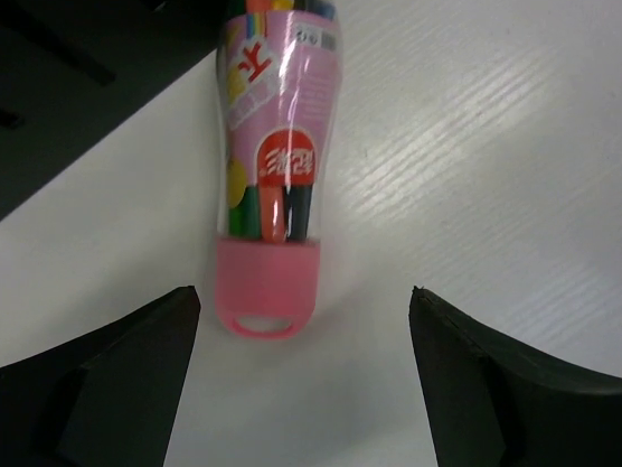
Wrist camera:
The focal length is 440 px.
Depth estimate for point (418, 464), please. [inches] 8.1 in from the camera.
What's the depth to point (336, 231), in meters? Depth: 0.201 m.
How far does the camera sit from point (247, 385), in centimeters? The depth is 20.4 cm.
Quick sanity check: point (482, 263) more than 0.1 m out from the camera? Yes.
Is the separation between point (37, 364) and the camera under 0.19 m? Yes.
